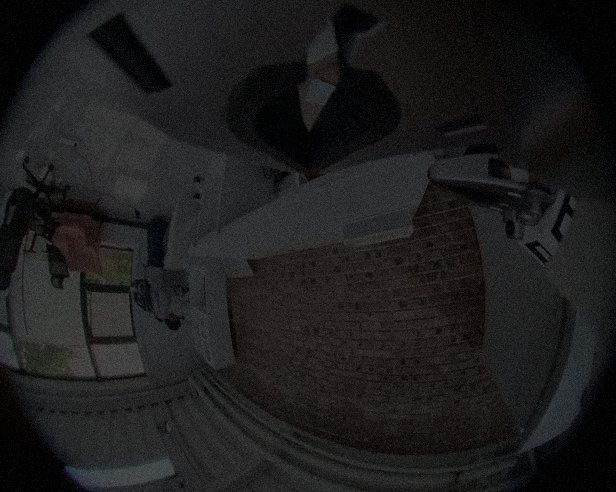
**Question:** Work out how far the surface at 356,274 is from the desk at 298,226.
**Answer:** 0.499 metres.

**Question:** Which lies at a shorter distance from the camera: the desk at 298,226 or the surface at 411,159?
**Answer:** The surface at 411,159.

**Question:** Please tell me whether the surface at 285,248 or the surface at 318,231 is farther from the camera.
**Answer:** The surface at 285,248.

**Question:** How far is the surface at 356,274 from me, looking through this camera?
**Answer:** 0.823 metres.

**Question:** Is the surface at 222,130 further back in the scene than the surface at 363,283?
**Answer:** No.

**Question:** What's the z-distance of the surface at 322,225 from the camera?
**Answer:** 0.553 metres.

